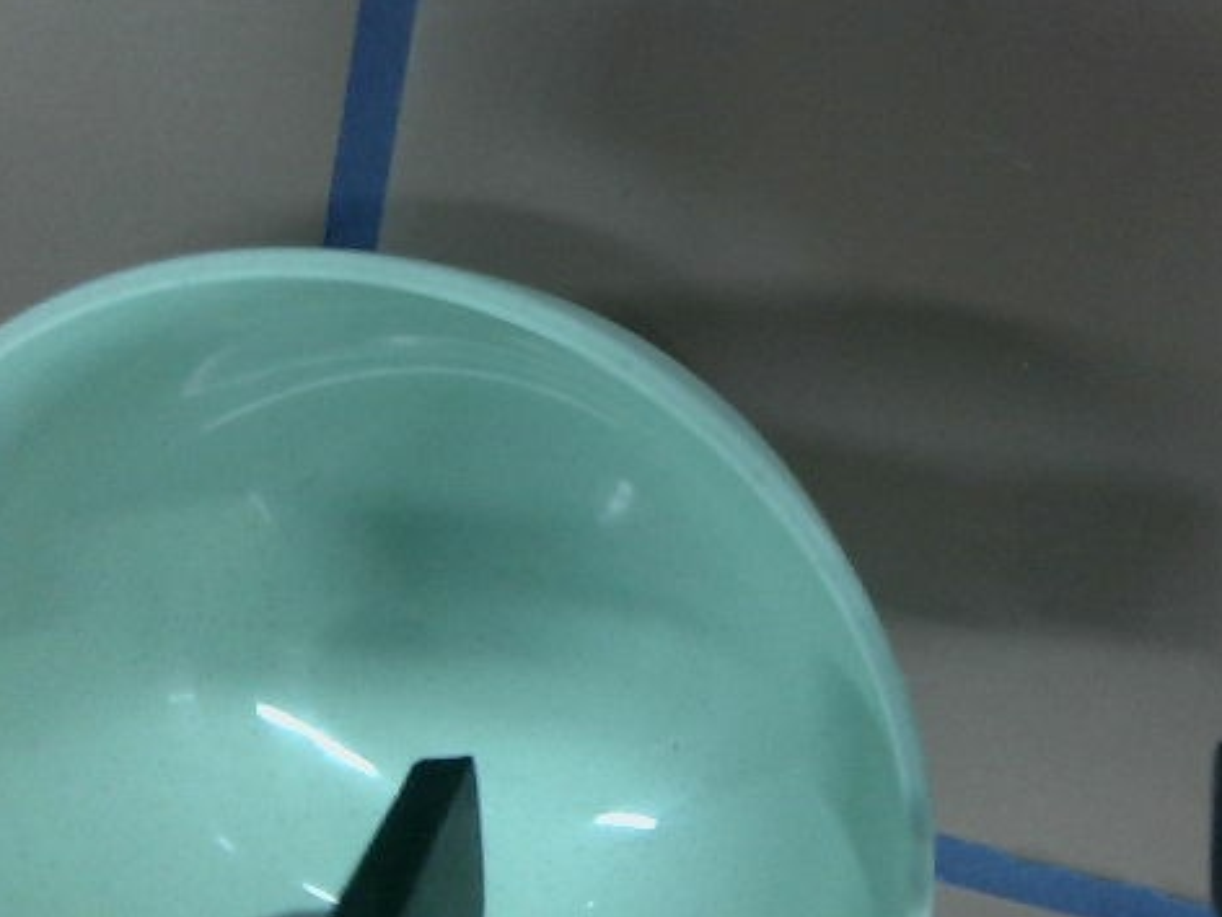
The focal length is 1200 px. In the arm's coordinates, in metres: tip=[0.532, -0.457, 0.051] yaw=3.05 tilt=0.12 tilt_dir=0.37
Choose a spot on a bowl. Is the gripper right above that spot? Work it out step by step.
Bowl: pixel (280, 524)
Going straight down, the gripper lands at: (841, 729)
Error right in the image ≈ -0.093 m
Error up in the image ≈ 0.022 m
Image right, in the arm's axes = (cos(yaw), sin(yaw)) = (cos(3.05), sin(3.05)) = (-0.996, 0.091)
Image up, in the arm's axes = (-sin(yaw), cos(yaw)) = (-0.091, -0.996)
Move = error right × image right + error up × image up = -0.093 × (-0.996, 0.091) + 0.022 × (-0.091, -0.996) = (0.091, -0.030) m
New position = tip + move = (0.532, -0.457) + (0.091, -0.030) = (0.623, -0.487) m
Length of the move = √(0.091² + (-0.030)²) = 0.096 m
Lined up (within 0.02 m)? 0.096 ≥ 0.02, so no
